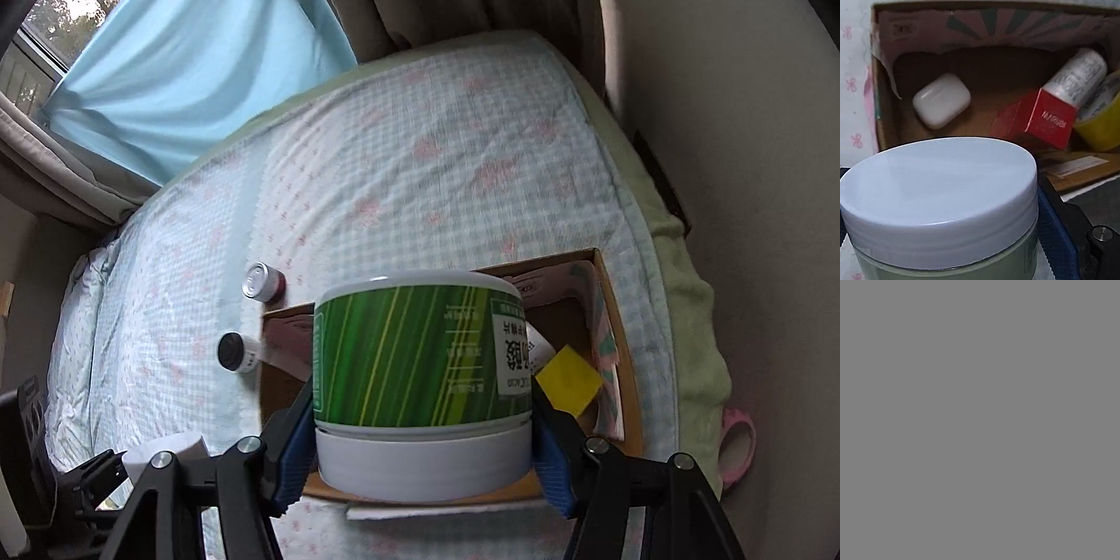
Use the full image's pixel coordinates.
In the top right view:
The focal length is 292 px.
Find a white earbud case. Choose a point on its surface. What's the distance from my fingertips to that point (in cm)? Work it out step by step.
Where the fingertips would meet: at (942, 176), depth: about 13.1 cm
White earbud case: at (941, 101), depth: about 29.5 cm
Forward = object depth - fingertip depth = 29.5 - 13.1 = 16.4 cm
Right of the fingertips: about -0.1 cm
Down from the fingertips: about -3.5 cm
Straight-line distance = sqrt(forward^2 + right^2 + down^2) = sqrt(16.4^2 + (-0.1)^2 + (-3.5)^2) = 16.8 cm
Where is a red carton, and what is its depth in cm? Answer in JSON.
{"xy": [1043, 119], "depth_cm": 22.5}
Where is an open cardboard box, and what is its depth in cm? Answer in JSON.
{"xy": [993, 13], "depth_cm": 25.9}
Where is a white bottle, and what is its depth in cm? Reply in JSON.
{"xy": [1077, 75], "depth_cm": 30.0}
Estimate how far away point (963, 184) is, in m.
0.080
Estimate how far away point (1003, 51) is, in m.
0.338
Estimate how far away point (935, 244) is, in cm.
6.3
